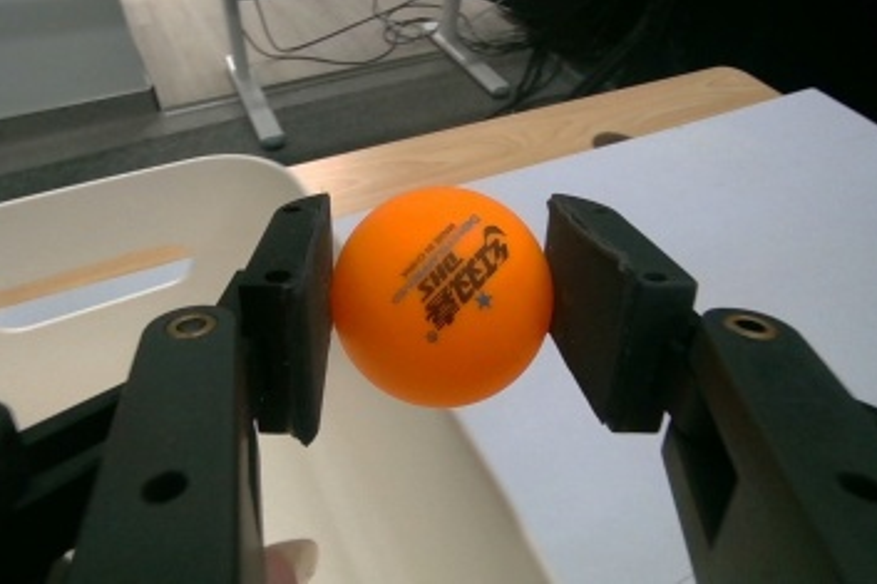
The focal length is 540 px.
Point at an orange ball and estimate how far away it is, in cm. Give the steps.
Pixel: (443, 274)
Opposite edges: (440, 187), (440, 406)
Span in the image = 406 - 187 = 219 px
Actual span ≈ 4.4 cm
Depth = focal length * actual span / span in the image = 540 * 4.4 / 219 = 10.8 cm
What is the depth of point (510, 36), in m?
2.155
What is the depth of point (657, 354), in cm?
8.5
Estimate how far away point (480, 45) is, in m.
2.096
